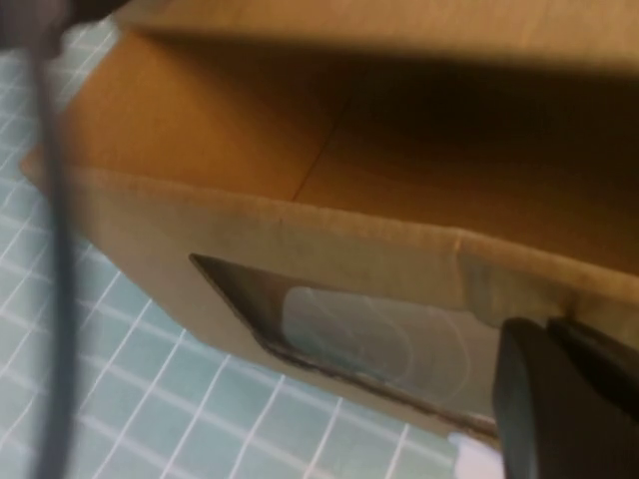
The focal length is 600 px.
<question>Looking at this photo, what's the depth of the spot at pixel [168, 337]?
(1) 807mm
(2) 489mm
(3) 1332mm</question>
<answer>(2)</answer>
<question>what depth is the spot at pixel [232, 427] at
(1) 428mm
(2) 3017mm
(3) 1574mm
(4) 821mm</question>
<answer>(1)</answer>
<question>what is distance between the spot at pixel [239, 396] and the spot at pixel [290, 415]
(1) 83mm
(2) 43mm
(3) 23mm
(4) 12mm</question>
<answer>(2)</answer>
